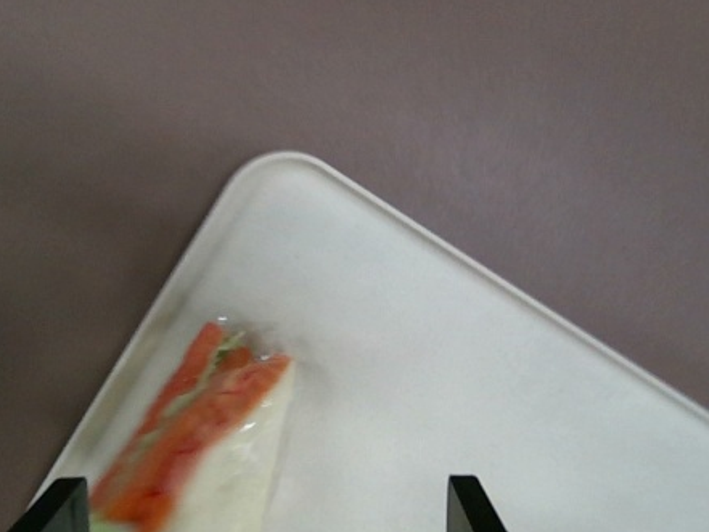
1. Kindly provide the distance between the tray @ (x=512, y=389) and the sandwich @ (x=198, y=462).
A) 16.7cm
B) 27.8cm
A)
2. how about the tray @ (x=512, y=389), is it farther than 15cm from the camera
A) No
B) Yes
B)
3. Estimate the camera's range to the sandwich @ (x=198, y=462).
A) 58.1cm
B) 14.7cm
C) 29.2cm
C)
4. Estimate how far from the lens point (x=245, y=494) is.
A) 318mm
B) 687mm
A)
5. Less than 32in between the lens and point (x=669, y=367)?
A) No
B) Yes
B)
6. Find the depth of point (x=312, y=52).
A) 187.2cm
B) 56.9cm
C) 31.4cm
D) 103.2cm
C)
